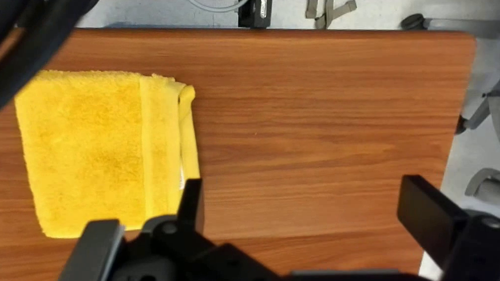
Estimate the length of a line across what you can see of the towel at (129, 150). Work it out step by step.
True span ≈ 16.2 cm
Endpoints: (24, 156), (196, 147)
Span in pixels = √((196 - 24)² + (156 - 147)²) = 172 px
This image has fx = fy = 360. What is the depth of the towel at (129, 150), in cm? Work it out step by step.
Depth = focal length × true span / span in pixels = 360 × 16.2 / 172 = 33.9 cm
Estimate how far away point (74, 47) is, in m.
0.34
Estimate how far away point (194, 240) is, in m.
0.11
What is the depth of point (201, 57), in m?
0.36
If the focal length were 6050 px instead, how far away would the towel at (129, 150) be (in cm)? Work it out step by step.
Depth = focal length × true span / span in pixels = 6050 × 16.2 / 172 = 569.8 cm
